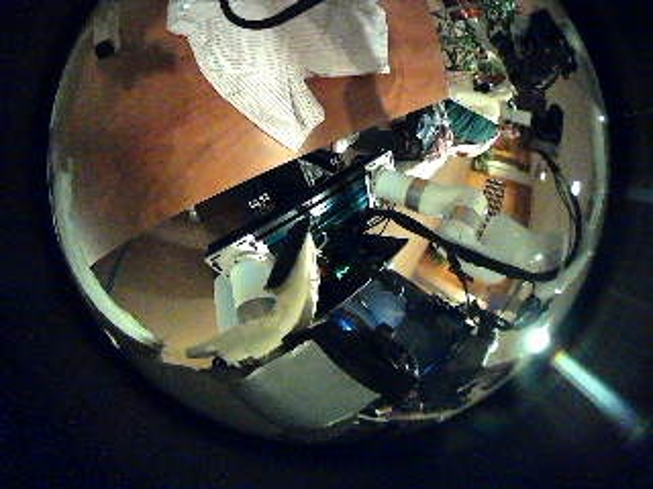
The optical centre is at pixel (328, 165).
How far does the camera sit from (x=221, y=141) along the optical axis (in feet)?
0.65

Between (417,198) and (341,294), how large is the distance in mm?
296

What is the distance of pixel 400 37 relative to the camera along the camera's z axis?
13.84 inches

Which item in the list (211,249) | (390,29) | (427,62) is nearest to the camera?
(211,249)

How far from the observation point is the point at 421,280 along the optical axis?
3.24 m

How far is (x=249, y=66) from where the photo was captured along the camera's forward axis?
18.6 cm

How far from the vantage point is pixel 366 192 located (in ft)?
1.54

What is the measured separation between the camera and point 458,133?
0.91 metres

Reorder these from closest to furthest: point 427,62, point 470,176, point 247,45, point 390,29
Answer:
point 247,45 → point 390,29 → point 427,62 → point 470,176

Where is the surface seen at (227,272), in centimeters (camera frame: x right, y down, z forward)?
(-23.2, 24.6, 26.4)

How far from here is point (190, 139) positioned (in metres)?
0.17

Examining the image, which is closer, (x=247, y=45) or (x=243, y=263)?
(x=247, y=45)

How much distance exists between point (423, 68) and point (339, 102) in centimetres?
41.5

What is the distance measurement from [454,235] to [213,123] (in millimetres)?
446

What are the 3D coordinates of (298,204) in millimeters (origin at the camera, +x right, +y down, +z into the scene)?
(-71, 94, 356)

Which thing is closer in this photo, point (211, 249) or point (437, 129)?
point (211, 249)

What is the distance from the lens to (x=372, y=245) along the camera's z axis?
428 millimetres

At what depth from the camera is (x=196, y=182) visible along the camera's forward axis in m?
0.19

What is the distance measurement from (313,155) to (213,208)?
2.634 feet

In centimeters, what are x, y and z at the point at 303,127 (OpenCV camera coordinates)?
(-4.4, -6.4, 25.5)

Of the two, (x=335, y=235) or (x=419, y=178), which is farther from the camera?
(x=335, y=235)

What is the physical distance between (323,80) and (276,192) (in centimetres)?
56.7

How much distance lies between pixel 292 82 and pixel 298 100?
0.03 metres
